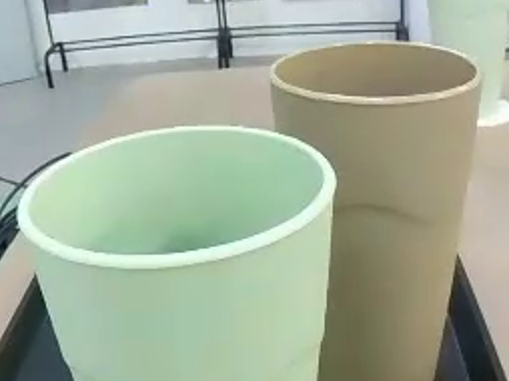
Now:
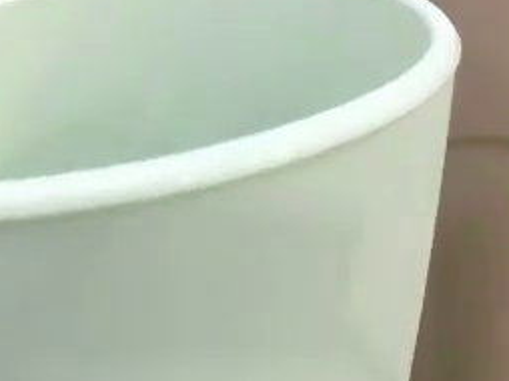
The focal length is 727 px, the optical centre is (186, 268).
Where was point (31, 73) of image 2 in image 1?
[115, 189]
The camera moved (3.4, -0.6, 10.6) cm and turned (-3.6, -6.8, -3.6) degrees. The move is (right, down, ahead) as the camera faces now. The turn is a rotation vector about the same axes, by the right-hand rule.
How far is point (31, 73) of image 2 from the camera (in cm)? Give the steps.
In image 1: (115, 189)
Lens distortion: too large to triangulate
Estimated depth ≈ 12.1 cm
